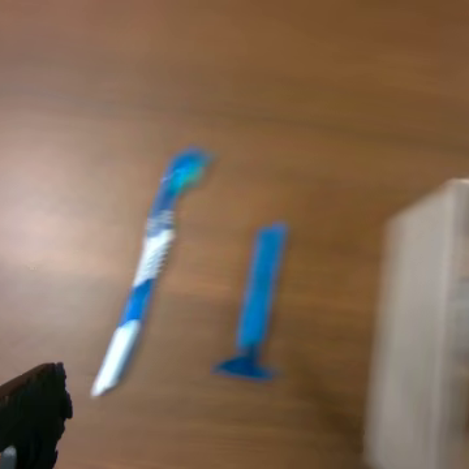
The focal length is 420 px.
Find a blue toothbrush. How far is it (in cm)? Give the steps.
Pixel: (184, 173)
Opposite edges: (94, 396), (193, 148)
Apparent size = sqrt((193 - 94)^2 + (396 - 148)^2) = 267 px
Physical size: about 20.0 cm
Depth = focal length * physical size / apparent size = 420 * 20.0 / 267 = 31.5 cm
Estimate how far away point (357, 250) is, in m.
0.341
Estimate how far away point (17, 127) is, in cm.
33.2
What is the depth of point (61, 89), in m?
0.342
